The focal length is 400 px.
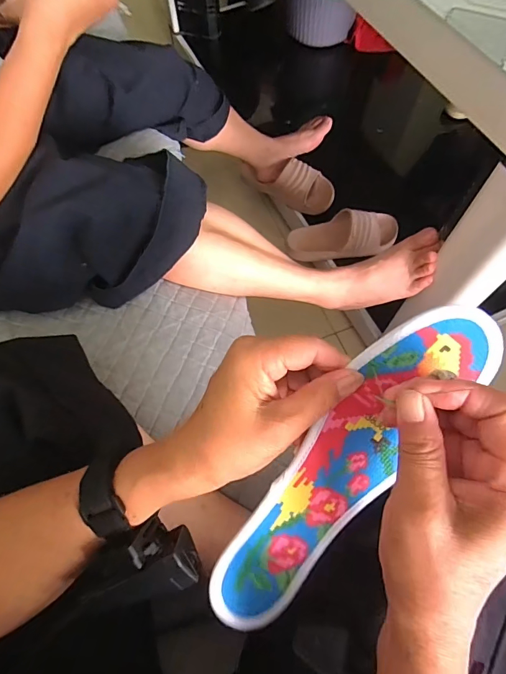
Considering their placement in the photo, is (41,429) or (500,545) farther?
(41,429)

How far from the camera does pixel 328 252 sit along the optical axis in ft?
2.967

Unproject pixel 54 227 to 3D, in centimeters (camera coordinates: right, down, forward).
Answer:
(-19.9, -11.0, 40.3)

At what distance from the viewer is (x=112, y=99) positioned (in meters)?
0.599

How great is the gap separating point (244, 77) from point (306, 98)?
0.767 ft

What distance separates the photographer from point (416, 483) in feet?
0.612

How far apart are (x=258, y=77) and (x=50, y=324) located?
1368mm

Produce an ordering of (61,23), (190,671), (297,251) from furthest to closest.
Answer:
(297,251), (190,671), (61,23)

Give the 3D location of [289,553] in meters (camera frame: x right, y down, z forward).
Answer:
(0.024, 0.144, 0.268)

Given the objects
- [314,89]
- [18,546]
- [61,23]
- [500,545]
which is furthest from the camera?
[314,89]

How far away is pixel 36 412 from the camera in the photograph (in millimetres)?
293

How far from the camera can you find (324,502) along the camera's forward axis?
0.264m

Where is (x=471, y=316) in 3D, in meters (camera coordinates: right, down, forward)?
(0.120, -0.011, 0.222)

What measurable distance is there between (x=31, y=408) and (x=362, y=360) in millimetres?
235

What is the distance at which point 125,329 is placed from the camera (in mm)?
475

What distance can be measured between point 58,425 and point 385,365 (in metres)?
0.232

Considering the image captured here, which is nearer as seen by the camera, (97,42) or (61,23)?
(61,23)

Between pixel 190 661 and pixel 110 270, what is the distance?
43.1 cm

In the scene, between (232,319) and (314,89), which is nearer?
(232,319)

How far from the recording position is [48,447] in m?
0.286

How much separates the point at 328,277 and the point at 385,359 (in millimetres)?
387

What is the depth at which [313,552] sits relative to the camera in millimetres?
271

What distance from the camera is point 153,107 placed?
640 mm
